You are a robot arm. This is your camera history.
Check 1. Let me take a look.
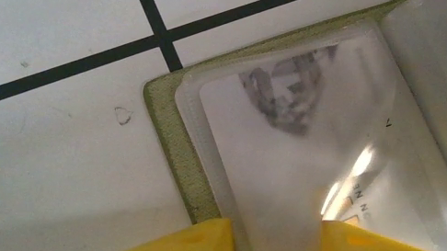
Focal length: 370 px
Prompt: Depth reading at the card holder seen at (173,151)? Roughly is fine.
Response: 0.10 m.

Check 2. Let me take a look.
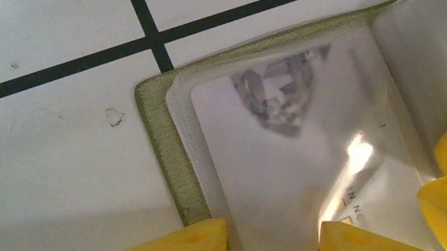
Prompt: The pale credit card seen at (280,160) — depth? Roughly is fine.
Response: 0.10 m.

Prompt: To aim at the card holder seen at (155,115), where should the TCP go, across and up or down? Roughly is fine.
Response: Left: 0.03 m, up: 0.03 m.

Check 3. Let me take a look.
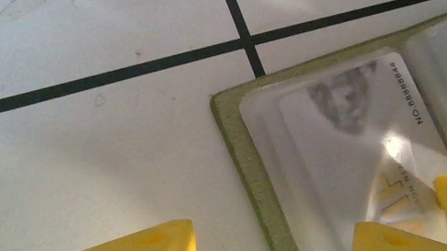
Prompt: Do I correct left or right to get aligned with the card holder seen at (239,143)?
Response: Left.

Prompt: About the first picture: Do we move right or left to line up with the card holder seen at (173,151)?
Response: Left.

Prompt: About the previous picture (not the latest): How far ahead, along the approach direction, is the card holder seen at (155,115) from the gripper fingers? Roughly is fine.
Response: 0.02 m.

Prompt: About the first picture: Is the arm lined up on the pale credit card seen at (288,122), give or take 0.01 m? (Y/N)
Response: N.

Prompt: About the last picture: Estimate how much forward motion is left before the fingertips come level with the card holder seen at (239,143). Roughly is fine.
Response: 0.03 m.

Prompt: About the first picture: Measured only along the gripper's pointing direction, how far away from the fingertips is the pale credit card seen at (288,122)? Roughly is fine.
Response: 0.02 m.

